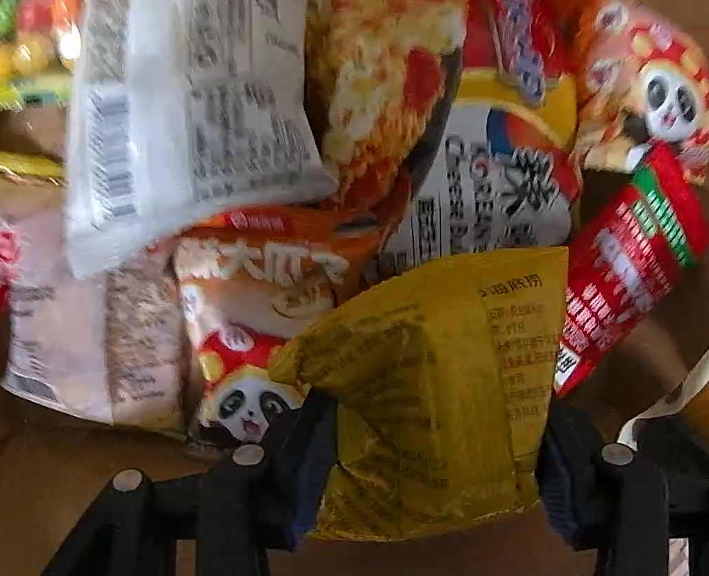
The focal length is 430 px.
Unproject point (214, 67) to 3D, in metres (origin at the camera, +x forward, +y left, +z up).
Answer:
(0.093, 0.037, 0.054)

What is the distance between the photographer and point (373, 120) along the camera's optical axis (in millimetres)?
122

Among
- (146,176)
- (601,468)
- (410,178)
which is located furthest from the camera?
(410,178)

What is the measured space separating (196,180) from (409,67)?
7.1 cm

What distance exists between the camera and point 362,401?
9.7 cm

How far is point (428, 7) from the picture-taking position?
11.3cm

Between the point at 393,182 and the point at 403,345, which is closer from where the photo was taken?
the point at 403,345

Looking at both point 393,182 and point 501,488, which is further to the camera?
point 393,182

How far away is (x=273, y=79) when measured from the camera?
0.104 meters

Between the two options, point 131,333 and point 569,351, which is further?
point 569,351

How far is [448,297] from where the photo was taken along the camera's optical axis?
9.0 cm

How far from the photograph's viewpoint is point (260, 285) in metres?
0.126

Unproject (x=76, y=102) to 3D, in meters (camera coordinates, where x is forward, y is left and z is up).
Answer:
(0.084, 0.072, 0.044)

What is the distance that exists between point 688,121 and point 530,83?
0.219ft

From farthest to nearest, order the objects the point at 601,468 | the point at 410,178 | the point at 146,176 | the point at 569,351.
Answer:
the point at 569,351
the point at 410,178
the point at 146,176
the point at 601,468

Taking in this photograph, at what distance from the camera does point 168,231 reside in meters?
0.105

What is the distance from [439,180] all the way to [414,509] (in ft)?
0.307

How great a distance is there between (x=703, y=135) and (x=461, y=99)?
0.104 m

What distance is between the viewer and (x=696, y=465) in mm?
85

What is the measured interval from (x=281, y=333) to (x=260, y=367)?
0.048 feet

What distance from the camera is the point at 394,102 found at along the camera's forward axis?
120 millimetres

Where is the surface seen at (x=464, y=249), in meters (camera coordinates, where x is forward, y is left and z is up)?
(0.137, -0.036, 0.013)

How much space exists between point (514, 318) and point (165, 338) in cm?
11.3
